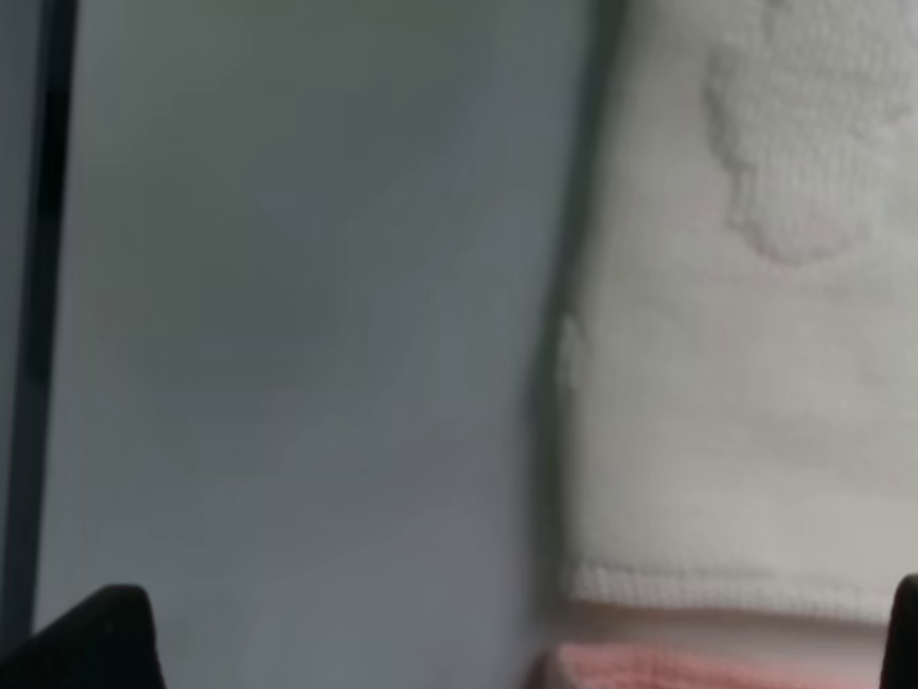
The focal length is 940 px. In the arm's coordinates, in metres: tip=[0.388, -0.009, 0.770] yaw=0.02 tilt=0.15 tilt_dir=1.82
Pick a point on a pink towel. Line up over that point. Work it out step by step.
Pink towel: pixel (613, 688)
Going straight down, the gripper lands at: (512, 502)
Gap right in the picture ~ 0.015 m
Gap up in the picture ~ -0.025 m
Picture right, in the arm's axes = (cos(yaw), sin(yaw)) = (cos(0.02), sin(0.02)) = (1.000, 0.020)
Picture up, in the arm's axes = (-sin(yaw), cos(yaw)) = (-0.020, 1.000)
Move = gap right * picture right + gap up * picture up = 0.015 * (1.000, 0.020) + (-0.025) * (-0.020, 1.000) = (0.015, -0.025) m
Goal = tip + move = (0.388, -0.009) + (0.015, -0.025) = (0.403, -0.034) m
Distance to move = sqrt(0.015**2 + (-0.025)**2) = 0.029 m
Already lined up (within 0.02 m)? 0.029 >= 0.02, so no
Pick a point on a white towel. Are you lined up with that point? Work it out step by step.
White towel: pixel (775, 347)
Going straight down, the gripper lands at: (512, 502)
Gap right in the picture ~ 0.040 m
Gap up in the picture ~ 0.027 m
Picture right, in the arm's axes = (cos(yaw), sin(yaw)) = (cos(0.02), sin(0.02)) = (1.000, 0.020)
Picture up, in the arm's axes = (-sin(yaw), cos(yaw)) = (-0.020, 1.000)
Move = gap right * picture right + gap up * picture up = 0.040 * (1.000, 0.020) + 0.027 * (-0.020, 1.000) = (0.039, 0.028) m
Goal = tip + move = (0.388, -0.009) + (0.039, 0.028) = (0.427, 0.019) m
Distance to move = sqrt(0.039**2 + 0.028**2) = 0.048 m
Lined up (within 0.02 m)? 0.048 >= 0.02, so no
